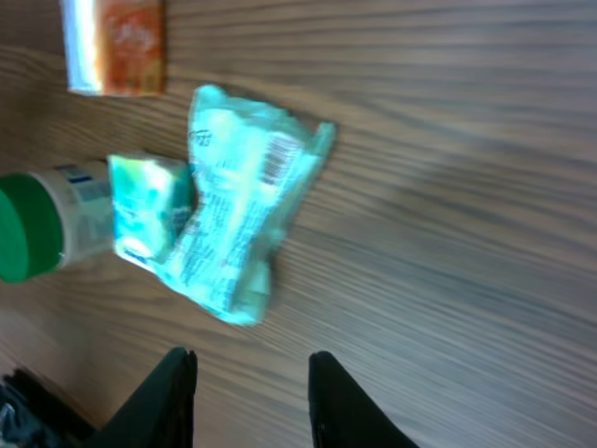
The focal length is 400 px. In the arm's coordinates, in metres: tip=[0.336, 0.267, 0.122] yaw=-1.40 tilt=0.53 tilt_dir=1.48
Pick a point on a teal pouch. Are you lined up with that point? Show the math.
Teal pouch: at (239, 213)
Spot straight below the gripper: (391, 226)
Gap right in the picture ≈ -0.071 m
Gap up in the picture ≈ 0.004 m
Picture right, in the arm's axes = (cos(yaw), sin(yaw)) = (cos(-1.40), sin(-1.40)) = (0.170, -0.985)
Picture up, in the arm's axes = (-sin(yaw), cos(yaw)) = (0.985, 0.170)
Move = gap right × picture right + gap up × picture up = -0.071 × (0.170, -0.985) + 0.004 × (0.985, 0.170) = (-0.008, 0.071) m
New position = tip + move = (0.336, 0.267) + (-0.008, 0.071) = (0.328, 0.338) m
Distance to move = √((-0.008)² + 0.071²) = 0.071 m
Lined up (within 0.02 m)? 0.071 ≥ 0.02, so no
